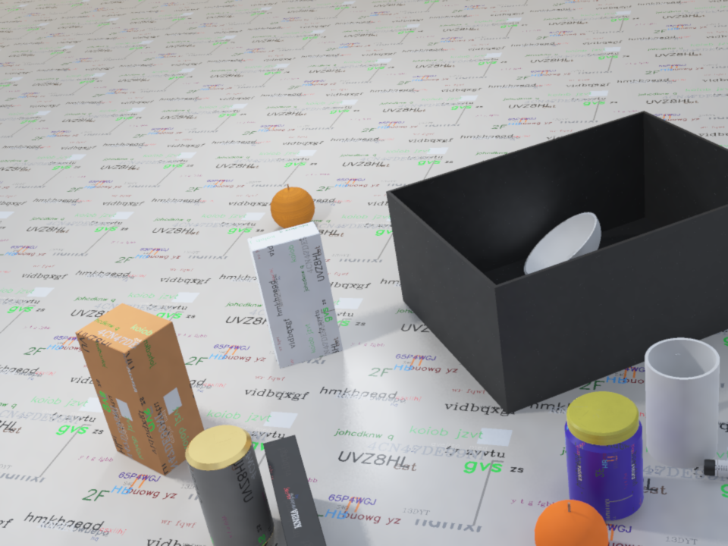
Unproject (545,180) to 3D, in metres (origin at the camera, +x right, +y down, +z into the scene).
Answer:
(0.253, -0.129, 1.394)

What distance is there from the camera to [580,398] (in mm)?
972

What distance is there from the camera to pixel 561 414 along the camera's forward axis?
112.9 cm

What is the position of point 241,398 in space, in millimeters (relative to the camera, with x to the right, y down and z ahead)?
(-153, 157, 1251)

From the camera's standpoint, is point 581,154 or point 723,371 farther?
point 581,154

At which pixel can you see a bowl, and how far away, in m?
[566,243], 1.408 m

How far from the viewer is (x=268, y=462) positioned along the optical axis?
3.273ft

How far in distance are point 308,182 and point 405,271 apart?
509 mm

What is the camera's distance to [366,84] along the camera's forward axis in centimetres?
221.1

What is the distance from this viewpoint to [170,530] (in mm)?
1063

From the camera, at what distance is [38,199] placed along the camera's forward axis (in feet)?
6.306

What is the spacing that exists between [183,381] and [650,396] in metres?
0.509

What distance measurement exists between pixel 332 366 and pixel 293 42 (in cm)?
149.8

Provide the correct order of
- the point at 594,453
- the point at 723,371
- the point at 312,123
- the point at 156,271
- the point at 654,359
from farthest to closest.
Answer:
the point at 312,123
the point at 156,271
the point at 723,371
the point at 654,359
the point at 594,453

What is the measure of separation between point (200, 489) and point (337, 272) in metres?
0.572

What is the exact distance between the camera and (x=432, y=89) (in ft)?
6.957

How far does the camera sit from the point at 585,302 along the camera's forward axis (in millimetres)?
1117

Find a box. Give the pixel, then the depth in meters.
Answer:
[142, 386], 1.086 meters

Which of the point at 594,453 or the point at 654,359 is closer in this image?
the point at 594,453
